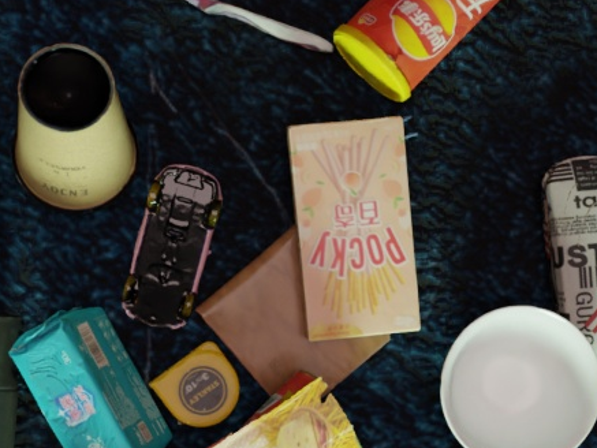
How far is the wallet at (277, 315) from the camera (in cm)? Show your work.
Edge pixels: (240, 270), (340, 383)
Physical span across the view ≈ 11.3 cm
Apparent span = √((340 - 240)² + (383 - 270)²) = 151 px
Focal length ≈ 1250 px
Depth = focal length · physical span / apparent span = 1250 · 11.3 / 151 = 93.5 cm
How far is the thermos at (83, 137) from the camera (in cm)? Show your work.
Edge pixels: (75, 44), (75, 211)
Physical span across the view ≈ 11.5 cm
Apparent span = 211 - 44 = 167 px
Depth = focal length · physical span / apparent span = 1250 · 11.5 / 167 = 86.1 cm
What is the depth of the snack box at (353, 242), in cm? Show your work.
Edge pixels: (345, 121), (365, 336)
Physical span across the view ≈ 15.7 cm
Apparent span = √((365 - 345)² + (336 - 121)²) = 216 px
Depth = focal length · physical span / apparent span = 1250 · 15.7 / 216 = 90.9 cm
